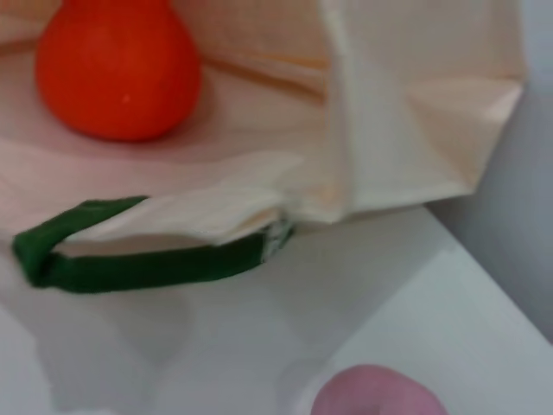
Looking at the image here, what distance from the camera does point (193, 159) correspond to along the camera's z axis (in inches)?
11.51

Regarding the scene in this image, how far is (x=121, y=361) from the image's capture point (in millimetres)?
204

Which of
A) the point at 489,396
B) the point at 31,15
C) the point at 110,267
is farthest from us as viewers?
the point at 31,15

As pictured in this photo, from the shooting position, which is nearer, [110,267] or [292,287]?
[110,267]

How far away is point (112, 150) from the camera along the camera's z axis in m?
0.28

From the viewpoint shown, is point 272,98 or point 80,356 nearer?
point 80,356

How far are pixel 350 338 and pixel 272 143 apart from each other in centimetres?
13.2

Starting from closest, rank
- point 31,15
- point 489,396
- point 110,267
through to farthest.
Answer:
1. point 110,267
2. point 489,396
3. point 31,15

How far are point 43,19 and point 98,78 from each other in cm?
8.9

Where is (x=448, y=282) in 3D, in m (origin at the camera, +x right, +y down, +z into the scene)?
(0.089, 0.039, 0.281)

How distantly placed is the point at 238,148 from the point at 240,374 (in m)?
0.14

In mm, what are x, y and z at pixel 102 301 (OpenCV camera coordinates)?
(-75, 39, 220)

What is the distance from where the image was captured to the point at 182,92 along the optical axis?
0.928 ft

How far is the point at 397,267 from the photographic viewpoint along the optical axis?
279 mm

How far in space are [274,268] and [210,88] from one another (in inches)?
5.74

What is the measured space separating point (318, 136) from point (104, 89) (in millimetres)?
134

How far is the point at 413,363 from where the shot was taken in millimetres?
239

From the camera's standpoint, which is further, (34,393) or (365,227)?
(365,227)

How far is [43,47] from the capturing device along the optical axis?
0.26m

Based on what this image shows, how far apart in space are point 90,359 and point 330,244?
5.15 inches

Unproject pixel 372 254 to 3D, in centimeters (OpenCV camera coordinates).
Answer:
(4.9, 2.5, 28.1)

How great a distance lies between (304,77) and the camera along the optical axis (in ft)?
1.15

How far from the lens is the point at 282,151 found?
31.5 cm
